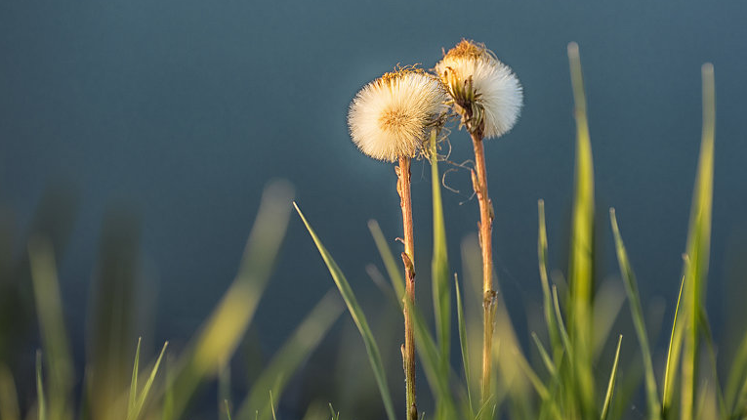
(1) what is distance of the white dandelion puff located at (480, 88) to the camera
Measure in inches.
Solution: ~11.3 in
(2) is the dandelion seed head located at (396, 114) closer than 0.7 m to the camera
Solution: yes
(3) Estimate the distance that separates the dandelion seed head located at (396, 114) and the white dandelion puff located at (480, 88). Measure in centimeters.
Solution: ~2.8 cm
